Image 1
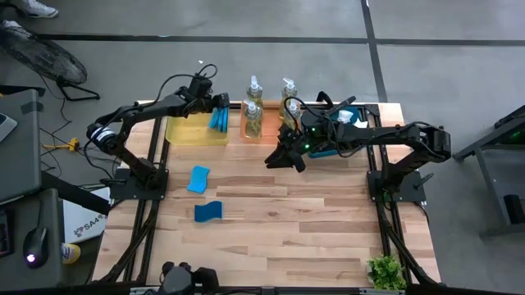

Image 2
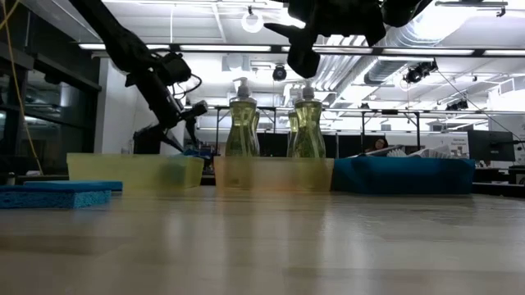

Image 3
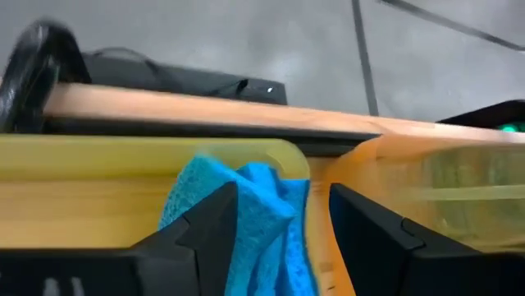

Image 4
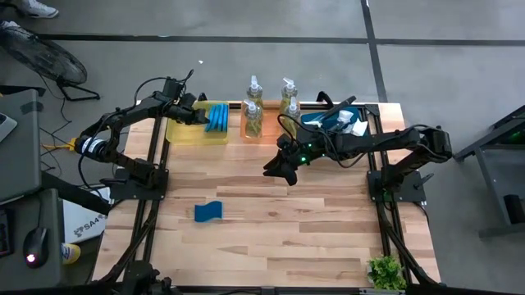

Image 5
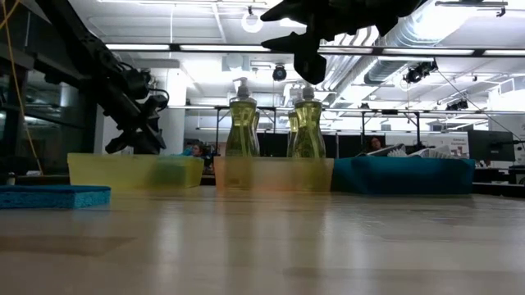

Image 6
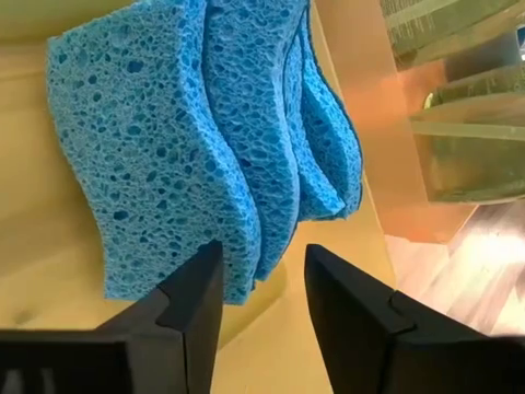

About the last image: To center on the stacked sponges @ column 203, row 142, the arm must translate left.
